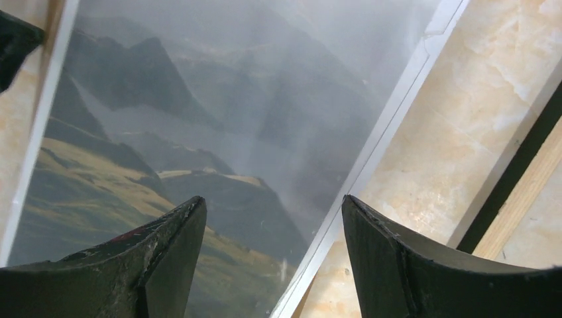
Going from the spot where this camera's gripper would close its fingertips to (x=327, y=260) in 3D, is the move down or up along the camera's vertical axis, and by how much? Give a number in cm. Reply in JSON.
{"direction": "down", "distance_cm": 6.1}

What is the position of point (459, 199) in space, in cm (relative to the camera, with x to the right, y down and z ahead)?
(13.0, 2.8, 20.8)

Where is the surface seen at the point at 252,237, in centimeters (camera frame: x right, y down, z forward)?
(-2.4, 6.5, 24.2)

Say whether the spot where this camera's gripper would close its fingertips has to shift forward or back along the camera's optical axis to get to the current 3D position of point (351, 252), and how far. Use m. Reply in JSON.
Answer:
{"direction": "back", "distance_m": 0.019}

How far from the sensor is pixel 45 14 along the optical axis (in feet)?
0.84

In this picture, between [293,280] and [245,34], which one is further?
[293,280]

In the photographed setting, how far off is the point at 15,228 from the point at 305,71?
33.8cm

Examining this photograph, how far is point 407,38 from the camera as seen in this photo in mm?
197

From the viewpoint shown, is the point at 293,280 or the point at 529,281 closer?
the point at 529,281

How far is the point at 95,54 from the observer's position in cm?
24.8

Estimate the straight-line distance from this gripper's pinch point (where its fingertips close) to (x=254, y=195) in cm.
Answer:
9.0

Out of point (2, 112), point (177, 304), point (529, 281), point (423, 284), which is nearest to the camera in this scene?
point (529, 281)

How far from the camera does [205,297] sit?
0.855 ft

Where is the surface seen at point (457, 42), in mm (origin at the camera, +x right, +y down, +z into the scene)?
(120, -81, 193)

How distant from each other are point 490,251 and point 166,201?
10.26 inches

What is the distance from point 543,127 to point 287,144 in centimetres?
17.3

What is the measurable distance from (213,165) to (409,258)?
19.0cm

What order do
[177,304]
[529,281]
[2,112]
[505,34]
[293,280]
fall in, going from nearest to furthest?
[529,281] < [177,304] < [505,34] < [293,280] < [2,112]

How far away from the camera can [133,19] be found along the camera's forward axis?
0.24m

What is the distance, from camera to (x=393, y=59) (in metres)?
0.20

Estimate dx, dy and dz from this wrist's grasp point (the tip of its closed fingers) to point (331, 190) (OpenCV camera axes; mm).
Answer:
(43, 2, 74)

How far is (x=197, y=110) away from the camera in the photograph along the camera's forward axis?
236 millimetres

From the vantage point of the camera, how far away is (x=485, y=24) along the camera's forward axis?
18.9 centimetres

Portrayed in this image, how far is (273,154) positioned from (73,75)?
19.8 cm

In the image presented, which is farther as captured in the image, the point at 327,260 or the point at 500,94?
the point at 327,260

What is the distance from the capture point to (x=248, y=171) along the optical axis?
0.23m

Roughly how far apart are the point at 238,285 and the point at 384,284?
0.19m
